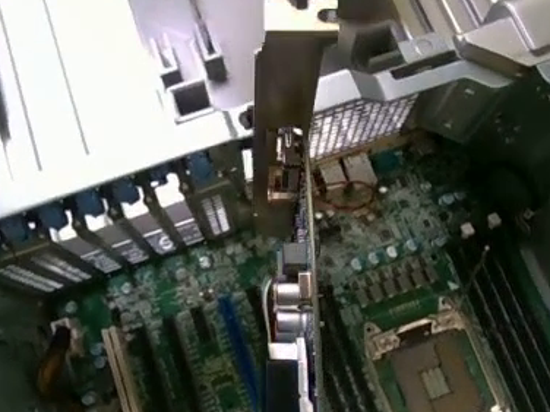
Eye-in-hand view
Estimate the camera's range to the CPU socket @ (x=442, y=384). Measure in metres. 0.387 m
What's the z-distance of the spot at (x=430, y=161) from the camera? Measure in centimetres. 43.5 cm
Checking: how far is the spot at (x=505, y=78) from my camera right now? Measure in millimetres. 304 mm
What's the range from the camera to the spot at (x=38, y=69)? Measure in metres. 0.479 m
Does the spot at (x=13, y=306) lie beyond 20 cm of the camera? yes
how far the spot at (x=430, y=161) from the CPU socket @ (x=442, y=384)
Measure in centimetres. 16.0 cm
